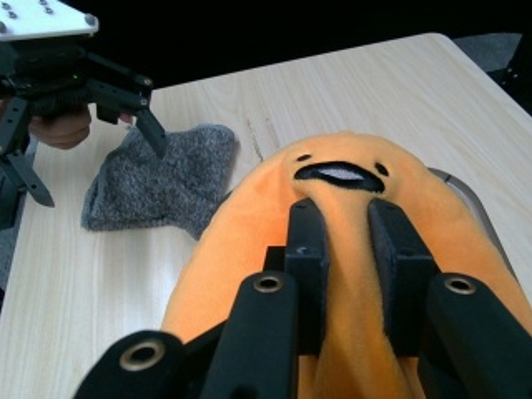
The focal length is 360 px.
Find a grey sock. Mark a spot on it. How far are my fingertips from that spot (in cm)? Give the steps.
Where the fingertips would meet: pixel (336, 220), depth: about 11.2 cm
Grey sock: pixel (162, 178), depth: about 35.1 cm
Ahead = object depth - fingertip depth = 35.1 - 11.2 = 23.9 cm
Right of the fingertips: about -15.0 cm
Down from the fingertips: about -2.7 cm
Distance = sqrt(ahead^2 + right^2 + down^2) = sqrt(23.9^2 + (-15.0)^2 + (-2.7)^2) = 28.3 cm
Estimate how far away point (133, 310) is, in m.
0.319
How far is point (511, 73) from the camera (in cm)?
146.4
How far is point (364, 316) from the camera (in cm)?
8.5
